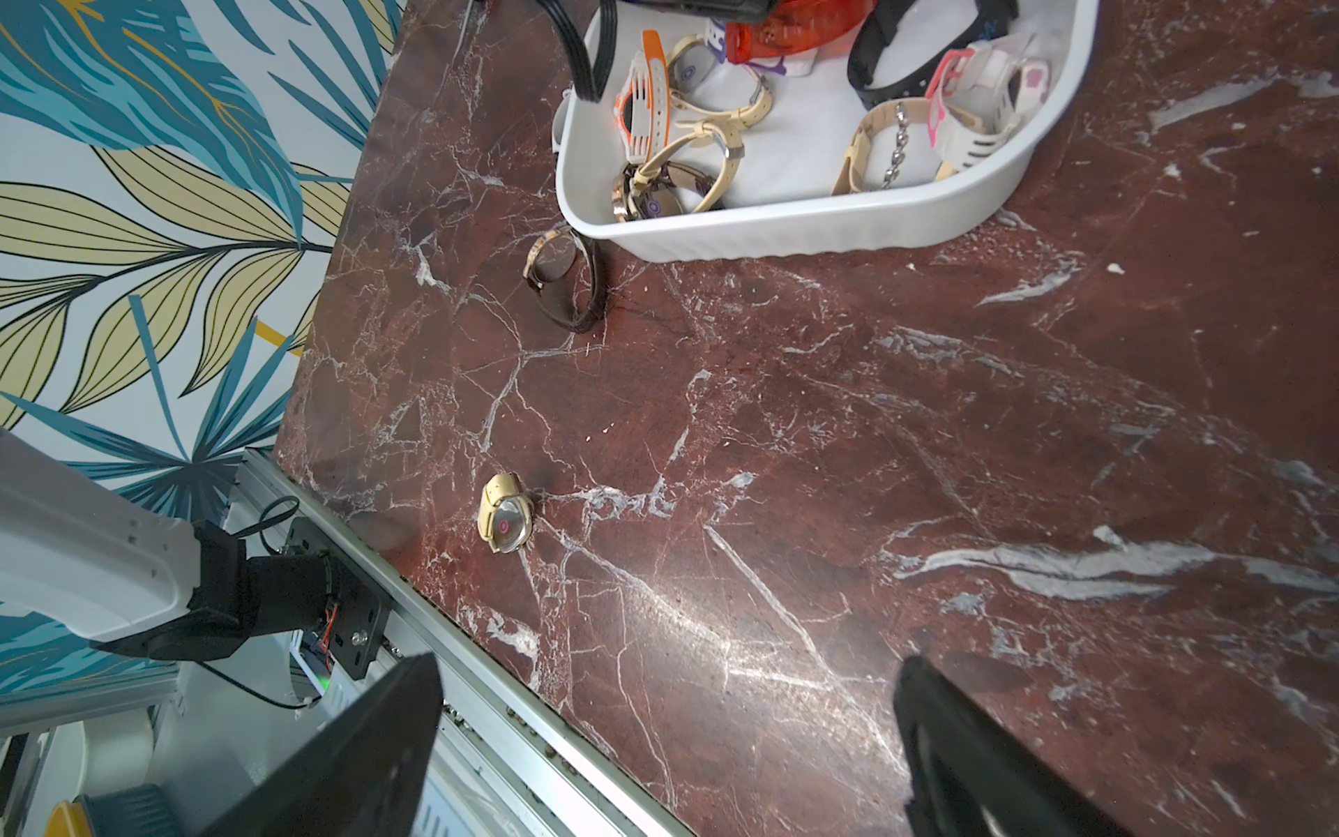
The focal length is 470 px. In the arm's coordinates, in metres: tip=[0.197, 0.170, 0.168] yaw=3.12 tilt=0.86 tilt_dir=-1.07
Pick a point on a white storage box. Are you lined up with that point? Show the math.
White storage box: at (778, 216)
Going straight down, the gripper lands at: (826, 601)
Gap right in the picture: about 0.007 m (measured in the arm's xy plane; from this camera angle, the point appears left of the landing spot)
Gap up in the picture: about 0.151 m
Picture right, in the arm's axes = (cos(yaw), sin(yaw)) = (cos(3.12), sin(3.12)) = (-1.000, 0.022)
Picture up, in the arm's axes = (-sin(yaw), cos(yaw)) = (-0.022, -1.000)
Move = gap right * picture right + gap up * picture up = 0.007 * (-1.000, 0.022) + 0.151 * (-0.022, -1.000) = (-0.010, -0.151) m
Goal = tip + move = (0.197, 0.170) + (-0.010, -0.151) = (0.187, 0.019) m
Distance to move = sqrt((-0.010)^2 + (-0.151)^2) = 0.151 m
Lined up (within 0.02 m)? 0.151 >= 0.02, so no
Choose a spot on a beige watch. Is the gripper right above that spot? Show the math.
Beige watch: at (708, 132)
Going straight down, the gripper lands at: (826, 601)
Gap right in the picture: about -0.031 m
Gap up in the picture: about 0.223 m
Picture right, in the arm's axes = (cos(yaw), sin(yaw)) = (cos(3.12), sin(3.12)) = (-1.000, 0.022)
Picture up, in the arm's axes = (-sin(yaw), cos(yaw)) = (-0.022, -1.000)
Move = gap right * picture right + gap up * picture up = -0.031 * (-1.000, 0.022) + 0.223 * (-0.022, -1.000) = (0.026, -0.224) m
Goal = tip + move = (0.197, 0.170) + (0.026, -0.224) = (0.223, -0.054) m
Distance to move = sqrt(0.026^2 + (-0.224)^2) = 0.226 m
Lined up (within 0.02 m)? 0.226 >= 0.02, so no
